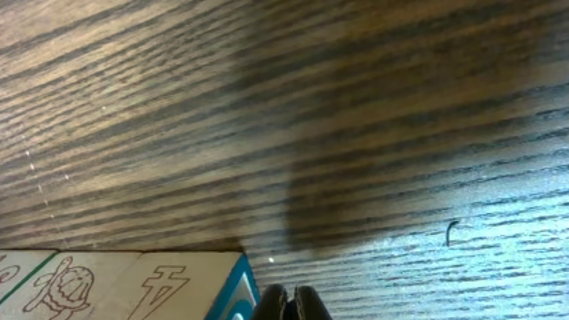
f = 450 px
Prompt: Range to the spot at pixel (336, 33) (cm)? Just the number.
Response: 8.1

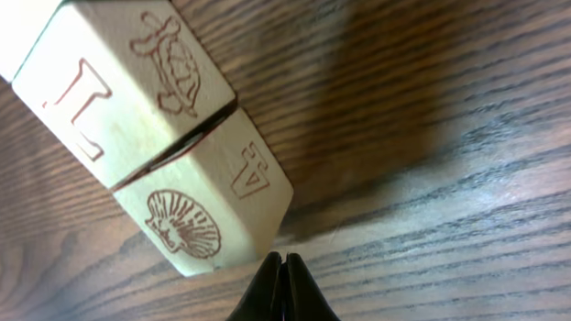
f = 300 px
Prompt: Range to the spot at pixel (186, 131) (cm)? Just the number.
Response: 6.2

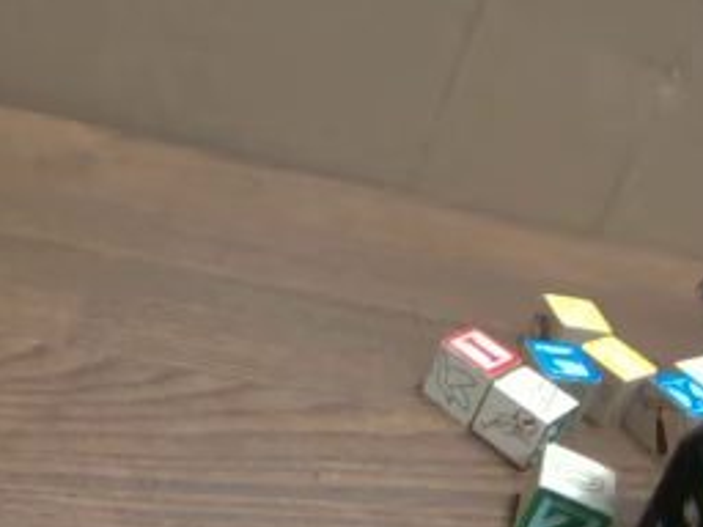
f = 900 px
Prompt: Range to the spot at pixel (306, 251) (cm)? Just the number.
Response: 52.6

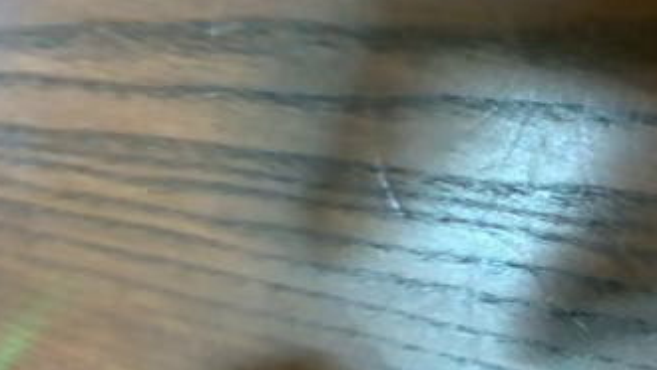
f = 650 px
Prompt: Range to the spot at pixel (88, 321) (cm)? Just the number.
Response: 14.3

